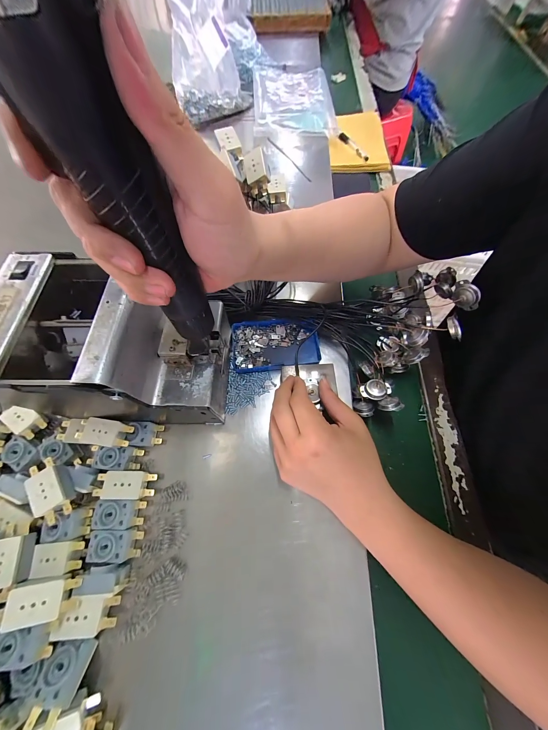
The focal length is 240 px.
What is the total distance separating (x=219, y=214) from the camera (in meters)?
0.12

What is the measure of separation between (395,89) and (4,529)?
1790 mm

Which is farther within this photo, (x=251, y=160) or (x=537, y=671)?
(x=251, y=160)

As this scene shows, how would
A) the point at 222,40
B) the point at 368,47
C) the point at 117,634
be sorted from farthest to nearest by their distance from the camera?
the point at 368,47
the point at 222,40
the point at 117,634

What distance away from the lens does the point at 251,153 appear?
1.016ft

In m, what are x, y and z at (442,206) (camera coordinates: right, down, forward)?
(0.174, -0.163, 0.248)

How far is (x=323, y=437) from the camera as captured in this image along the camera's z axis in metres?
0.21

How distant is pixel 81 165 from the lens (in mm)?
98

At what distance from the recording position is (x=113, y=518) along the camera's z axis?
243 mm

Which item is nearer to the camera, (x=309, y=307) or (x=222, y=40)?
(x=309, y=307)

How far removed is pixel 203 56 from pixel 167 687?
3.295 ft

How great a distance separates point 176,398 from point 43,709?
0.25 metres

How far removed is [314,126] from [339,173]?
5.39 inches

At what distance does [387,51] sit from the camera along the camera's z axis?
94.4 centimetres

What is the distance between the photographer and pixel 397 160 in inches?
52.24

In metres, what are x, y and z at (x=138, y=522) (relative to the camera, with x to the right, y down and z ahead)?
(-0.141, 0.164, 0.251)

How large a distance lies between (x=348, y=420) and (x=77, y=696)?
324 millimetres

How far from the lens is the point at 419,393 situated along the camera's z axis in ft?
1.09

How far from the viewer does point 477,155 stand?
0.22m

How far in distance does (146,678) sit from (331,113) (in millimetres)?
985

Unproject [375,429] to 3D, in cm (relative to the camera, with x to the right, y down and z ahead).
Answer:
(13.2, 8.5, 31.4)

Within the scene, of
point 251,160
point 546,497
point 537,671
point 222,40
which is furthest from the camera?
point 222,40
